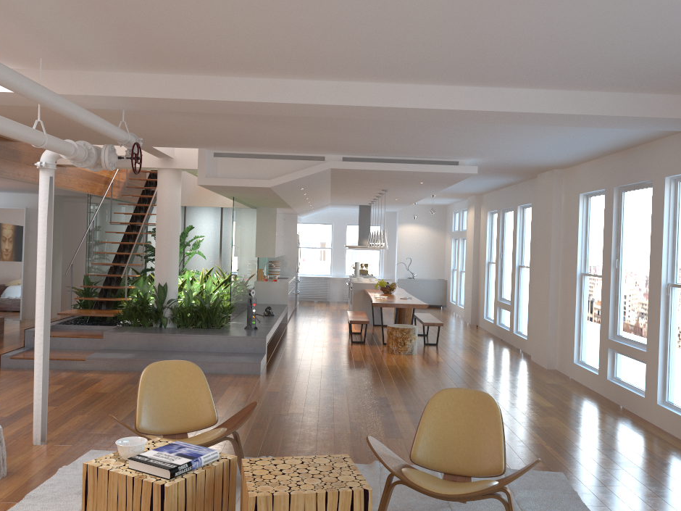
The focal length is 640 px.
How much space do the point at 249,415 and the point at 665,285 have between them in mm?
4122

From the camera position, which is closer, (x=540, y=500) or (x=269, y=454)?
(x=540, y=500)

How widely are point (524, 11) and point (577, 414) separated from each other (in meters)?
4.46

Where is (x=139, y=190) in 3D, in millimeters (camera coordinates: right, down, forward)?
(-3967, -1288, 12725)

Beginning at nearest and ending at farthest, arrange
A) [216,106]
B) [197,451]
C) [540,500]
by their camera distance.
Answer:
[197,451], [540,500], [216,106]

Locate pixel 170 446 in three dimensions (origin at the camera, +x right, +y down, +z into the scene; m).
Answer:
(-0.86, 0.96, 3.26)

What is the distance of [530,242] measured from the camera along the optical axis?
994cm

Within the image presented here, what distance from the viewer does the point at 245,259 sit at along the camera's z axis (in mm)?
11347

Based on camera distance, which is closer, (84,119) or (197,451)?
(197,451)

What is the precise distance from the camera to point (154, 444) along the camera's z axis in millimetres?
3429

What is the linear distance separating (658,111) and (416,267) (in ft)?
41.5

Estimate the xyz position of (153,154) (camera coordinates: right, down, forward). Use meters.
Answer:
(-2.46, -1.33, 8.46)

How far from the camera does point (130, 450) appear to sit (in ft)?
10.4

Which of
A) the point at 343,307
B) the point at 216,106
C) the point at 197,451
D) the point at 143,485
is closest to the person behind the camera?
the point at 143,485

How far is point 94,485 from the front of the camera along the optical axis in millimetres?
3085

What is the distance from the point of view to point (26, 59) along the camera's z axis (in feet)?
14.4

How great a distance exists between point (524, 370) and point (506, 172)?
2.79 metres

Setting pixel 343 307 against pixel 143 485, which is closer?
pixel 143 485

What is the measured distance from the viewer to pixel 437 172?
7.93m

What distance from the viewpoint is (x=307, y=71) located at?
14.6 ft

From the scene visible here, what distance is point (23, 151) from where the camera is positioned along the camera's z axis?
7927 mm

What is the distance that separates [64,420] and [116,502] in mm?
2949

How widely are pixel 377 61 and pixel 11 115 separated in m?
3.80
